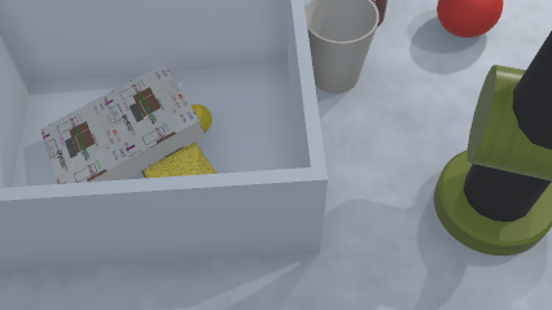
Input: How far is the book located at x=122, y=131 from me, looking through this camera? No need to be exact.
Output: ~70 cm
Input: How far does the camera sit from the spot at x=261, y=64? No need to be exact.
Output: ~83 cm
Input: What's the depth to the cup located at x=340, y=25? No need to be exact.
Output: ~78 cm
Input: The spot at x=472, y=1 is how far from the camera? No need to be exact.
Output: ~79 cm
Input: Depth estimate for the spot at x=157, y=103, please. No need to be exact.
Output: ~72 cm
